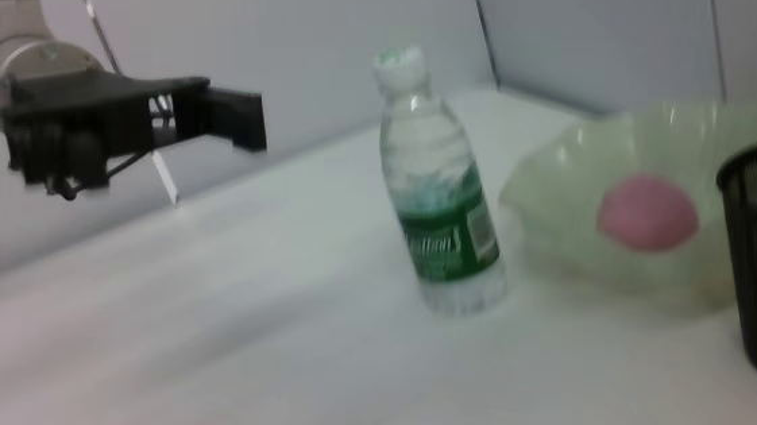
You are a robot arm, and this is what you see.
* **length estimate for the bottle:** 178 mm.
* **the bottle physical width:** 57 mm.
